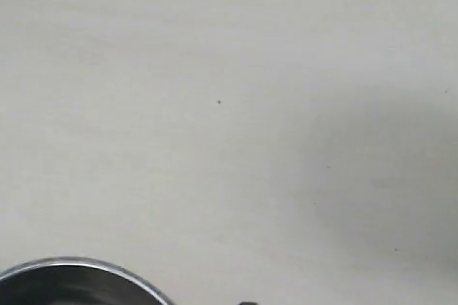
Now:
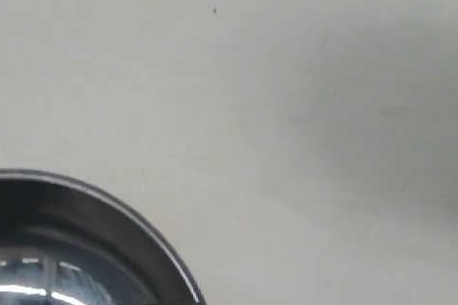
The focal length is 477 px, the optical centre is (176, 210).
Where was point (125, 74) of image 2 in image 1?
[140, 154]
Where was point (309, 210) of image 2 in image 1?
[309, 269]
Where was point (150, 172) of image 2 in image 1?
[165, 240]
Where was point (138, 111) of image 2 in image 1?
[152, 186]
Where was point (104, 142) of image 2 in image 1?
[123, 215]
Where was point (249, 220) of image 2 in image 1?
[256, 281]
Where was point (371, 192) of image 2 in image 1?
[364, 251]
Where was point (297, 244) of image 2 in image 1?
[301, 301]
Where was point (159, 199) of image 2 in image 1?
[174, 264]
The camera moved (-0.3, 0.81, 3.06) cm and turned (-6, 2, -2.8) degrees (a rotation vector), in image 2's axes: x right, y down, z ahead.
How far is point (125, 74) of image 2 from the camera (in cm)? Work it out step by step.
In image 1: (140, 154)
Lens distortion: small
Without the rotation = (140, 154) rotated by (6, -2, 2.8) degrees = (126, 100)
Shift in y = 100 - 74 = 26 px
Pixels from centre = 100 - 210 = -110 px
Depth = (focal length · move down - pixels from centre · move ahead) / shift = (477 · 0.81 - (-110) · 3.06) / 26 = (386.37 - (-336.6)) / 26 = 722.97 / 26 = 27.8 cm
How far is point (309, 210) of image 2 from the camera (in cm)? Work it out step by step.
In image 1: (309, 269)
Lens distortion: small
Without the rotation = (309, 269) rotated by (6, -2, 2.8) degrees = (288, 224)
Shift in x = 288 - 309 = -21 px
Pixels from centre = 288 - 176 = 112 px
Depth = (focal length · move right - pixels from centre · move ahead) / shift = (477 · (-0.3) - 112 · 3.06) / (-21) = (-143.1 - 342.72) / (-21) = -485.82 / (-21) = 23.1 cm
